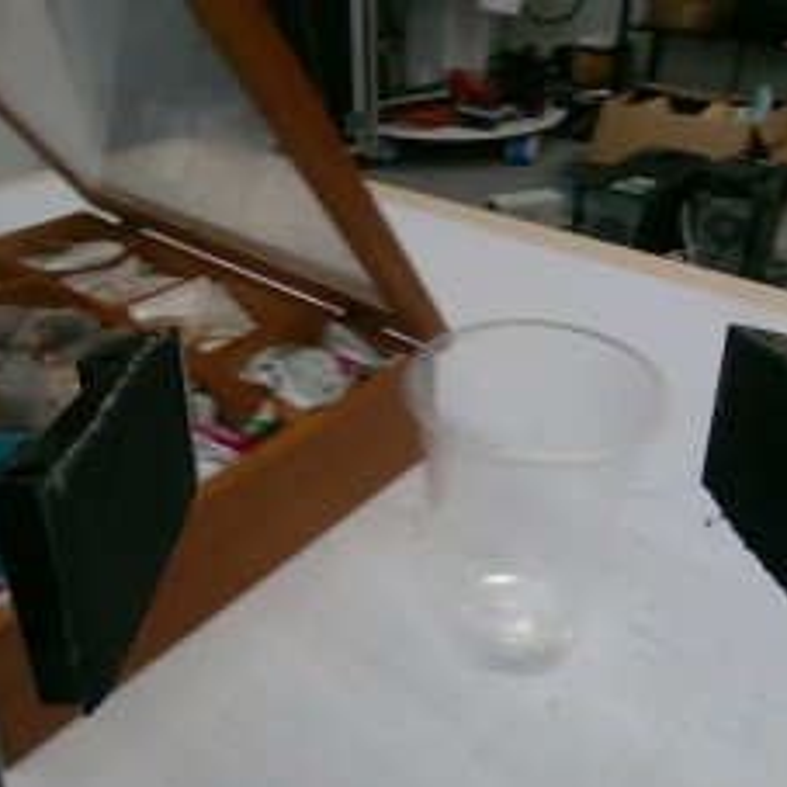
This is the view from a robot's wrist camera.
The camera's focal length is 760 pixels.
If the arm carries something sideways from the lid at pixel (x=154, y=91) to the cup, which direction does it move across the picture, left or right?
Options: right | left
Answer: right
If this image were shown on a transparent display and viewed from its front, is the cup to the left or right of the lid?
Options: right | left
Answer: right
If you pan a magnifier upward starting at the photo's bottom edge, which of the cup or the lid does it pass over first?
Options: the lid | the cup
Answer: the cup
With scissors working down from the picture's top, which of the cup or the lid do they reach first?
Options: the lid | the cup
Answer: the lid
